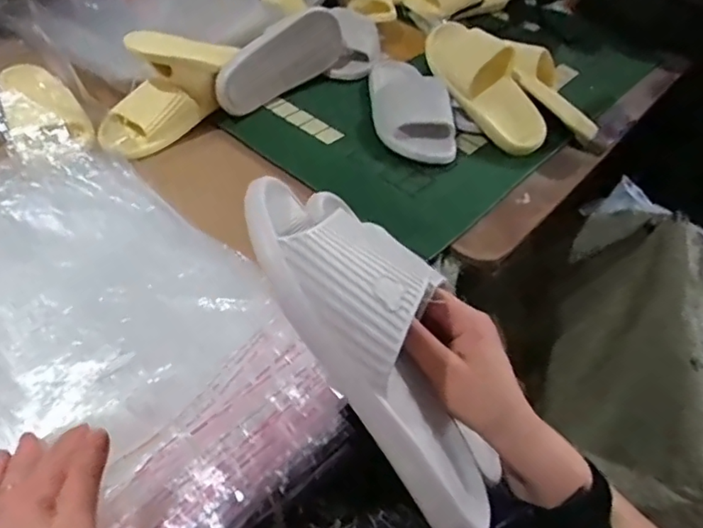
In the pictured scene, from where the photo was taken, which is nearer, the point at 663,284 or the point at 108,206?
the point at 108,206

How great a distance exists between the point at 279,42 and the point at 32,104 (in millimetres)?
390

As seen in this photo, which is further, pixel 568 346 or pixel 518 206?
pixel 568 346

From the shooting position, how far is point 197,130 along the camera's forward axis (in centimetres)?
80.9

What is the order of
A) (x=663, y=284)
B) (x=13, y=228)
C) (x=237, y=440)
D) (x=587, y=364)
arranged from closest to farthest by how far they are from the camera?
1. (x=237, y=440)
2. (x=13, y=228)
3. (x=663, y=284)
4. (x=587, y=364)

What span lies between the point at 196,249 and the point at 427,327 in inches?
11.05

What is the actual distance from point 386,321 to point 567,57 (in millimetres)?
1136

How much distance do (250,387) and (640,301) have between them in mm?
610

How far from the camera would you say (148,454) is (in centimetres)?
42.0

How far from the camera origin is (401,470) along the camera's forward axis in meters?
0.34

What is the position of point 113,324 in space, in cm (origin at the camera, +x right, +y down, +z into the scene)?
(-22.3, 5.7, 50.5)

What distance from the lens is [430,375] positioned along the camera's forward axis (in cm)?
40.5

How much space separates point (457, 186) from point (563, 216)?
339 mm

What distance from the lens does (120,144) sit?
740 mm

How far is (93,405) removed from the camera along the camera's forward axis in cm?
45.6

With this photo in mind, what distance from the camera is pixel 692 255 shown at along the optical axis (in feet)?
2.45

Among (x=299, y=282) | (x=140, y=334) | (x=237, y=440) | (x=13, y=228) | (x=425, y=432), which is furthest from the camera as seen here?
(x=13, y=228)

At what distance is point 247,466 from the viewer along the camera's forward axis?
1.442 feet

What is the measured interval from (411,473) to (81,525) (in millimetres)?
199

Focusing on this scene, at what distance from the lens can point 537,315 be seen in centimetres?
104.7

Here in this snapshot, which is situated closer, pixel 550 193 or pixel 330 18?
pixel 550 193

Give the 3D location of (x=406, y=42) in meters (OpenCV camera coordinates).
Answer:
(0.116, -0.470, 1.155)

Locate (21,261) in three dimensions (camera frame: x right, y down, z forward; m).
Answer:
(-0.334, -0.003, 0.535)
